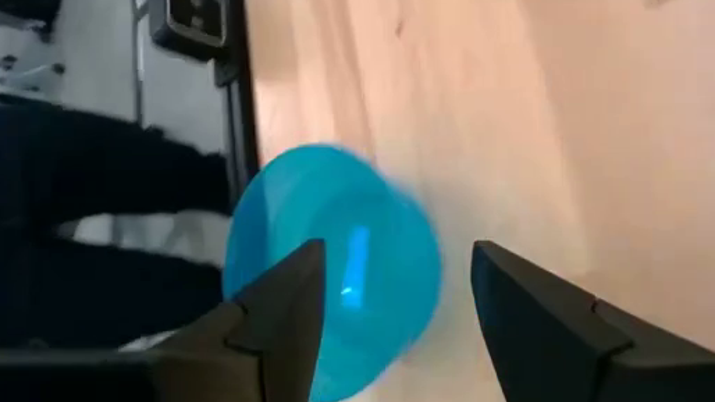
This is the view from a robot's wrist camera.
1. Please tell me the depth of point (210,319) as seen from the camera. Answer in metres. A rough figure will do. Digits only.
0.07
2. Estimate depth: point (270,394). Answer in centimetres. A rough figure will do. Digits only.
7
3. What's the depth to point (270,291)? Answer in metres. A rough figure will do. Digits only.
0.08
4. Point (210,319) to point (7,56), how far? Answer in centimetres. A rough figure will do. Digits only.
367
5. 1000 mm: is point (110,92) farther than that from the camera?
yes
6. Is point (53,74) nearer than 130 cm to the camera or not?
no
